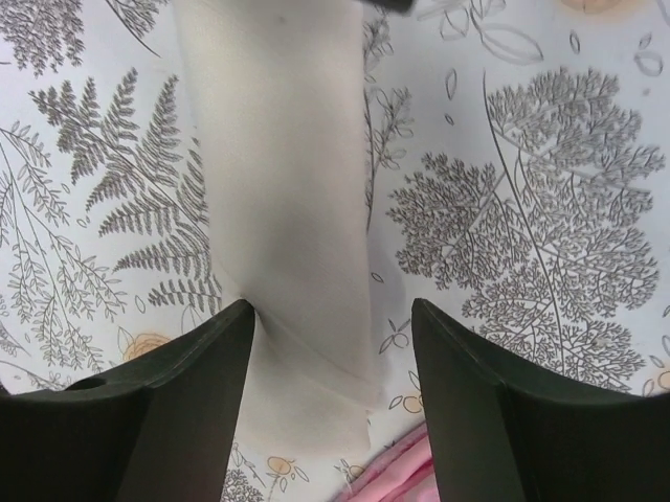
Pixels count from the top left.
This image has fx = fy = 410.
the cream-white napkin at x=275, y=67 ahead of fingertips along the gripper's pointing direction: 4cm
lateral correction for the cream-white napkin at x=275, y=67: left
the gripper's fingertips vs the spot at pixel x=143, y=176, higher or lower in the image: lower
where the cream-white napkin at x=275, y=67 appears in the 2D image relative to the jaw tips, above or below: above
